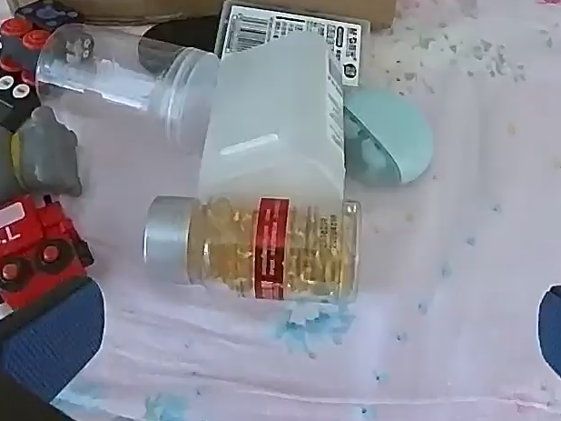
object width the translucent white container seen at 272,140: 6.3 centimeters.
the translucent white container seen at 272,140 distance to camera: 30.0 centimeters.
